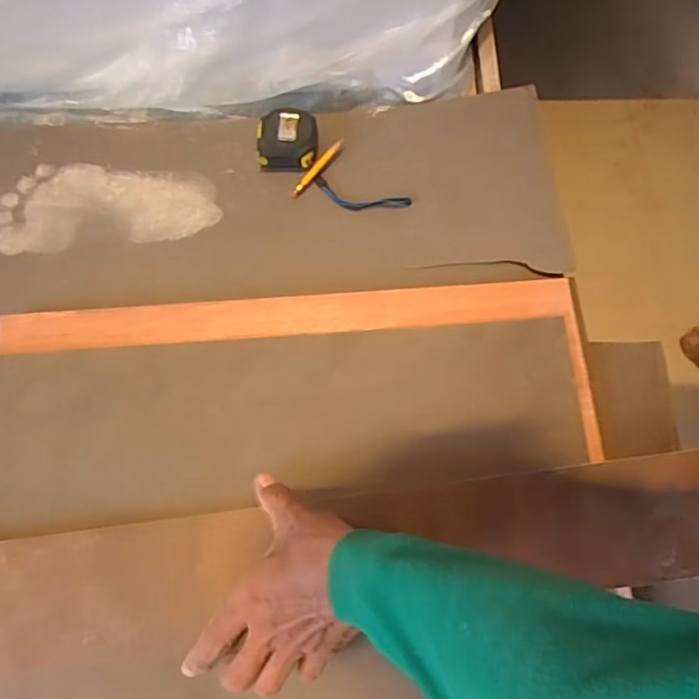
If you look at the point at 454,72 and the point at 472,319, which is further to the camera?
the point at 454,72

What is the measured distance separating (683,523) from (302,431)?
0.328 metres

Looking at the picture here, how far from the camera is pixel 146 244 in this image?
0.609m

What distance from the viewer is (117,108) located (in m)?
0.649

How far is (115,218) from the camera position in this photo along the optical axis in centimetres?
61.4

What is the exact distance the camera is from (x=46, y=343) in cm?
54.4

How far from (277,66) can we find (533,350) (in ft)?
1.299

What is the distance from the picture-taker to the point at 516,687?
0.217 meters

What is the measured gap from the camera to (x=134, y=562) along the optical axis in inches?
18.68

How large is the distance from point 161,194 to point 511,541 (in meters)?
0.488

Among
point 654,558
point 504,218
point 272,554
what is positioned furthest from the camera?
point 504,218

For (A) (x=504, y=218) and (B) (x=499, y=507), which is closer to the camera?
(B) (x=499, y=507)

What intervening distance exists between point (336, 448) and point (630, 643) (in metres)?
0.335

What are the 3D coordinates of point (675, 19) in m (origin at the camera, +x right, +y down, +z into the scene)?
(0.601, -0.608, 1.087)

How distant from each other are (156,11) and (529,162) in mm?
402

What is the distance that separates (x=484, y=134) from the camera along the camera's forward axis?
641 mm

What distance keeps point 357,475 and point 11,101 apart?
0.558 meters

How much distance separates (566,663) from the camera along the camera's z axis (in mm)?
212

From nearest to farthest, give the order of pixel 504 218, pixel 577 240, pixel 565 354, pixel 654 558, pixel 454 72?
pixel 654 558 → pixel 565 354 → pixel 504 218 → pixel 454 72 → pixel 577 240

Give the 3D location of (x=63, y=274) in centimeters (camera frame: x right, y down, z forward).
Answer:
(-29.3, -7.7, 59.2)

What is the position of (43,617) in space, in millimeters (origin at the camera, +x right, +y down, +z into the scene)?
(-244, 214, 461)

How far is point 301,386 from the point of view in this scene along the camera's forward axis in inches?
21.24

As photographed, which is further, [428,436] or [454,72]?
[454,72]
